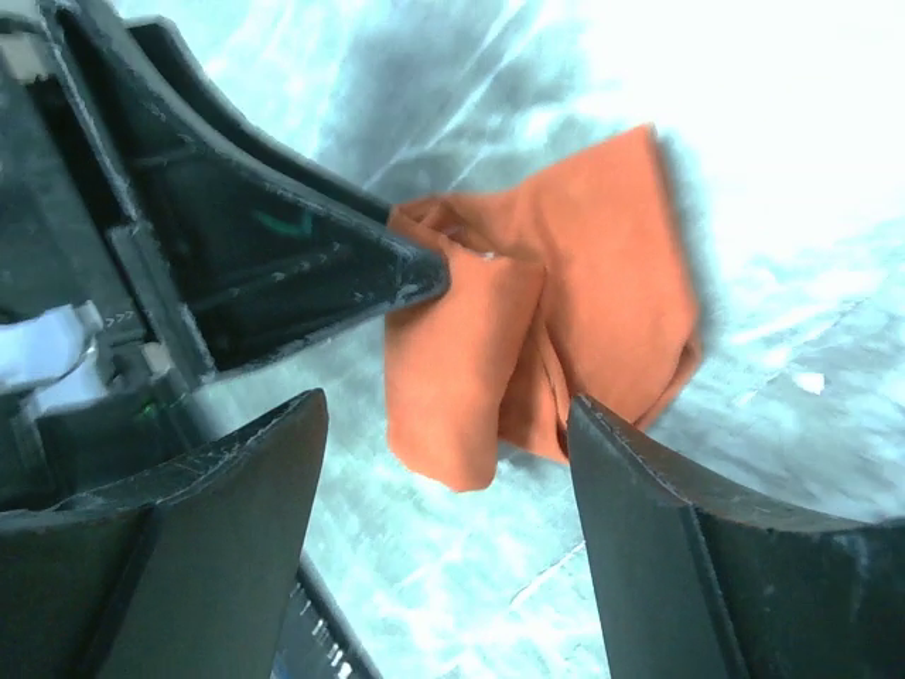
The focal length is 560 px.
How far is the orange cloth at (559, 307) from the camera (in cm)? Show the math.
Physical span ~ 11.0 cm
Endpoints: (387, 364), (685, 266)
Span in pixels = sqrt((685 - 387)**2 + (364 - 266)**2) = 314 px
Distance = focal length * physical span / span in pixels = 560 * 11.0 / 314 = 19.6 cm
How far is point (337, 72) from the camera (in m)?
0.255
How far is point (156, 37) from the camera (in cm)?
18.2
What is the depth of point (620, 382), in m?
0.183
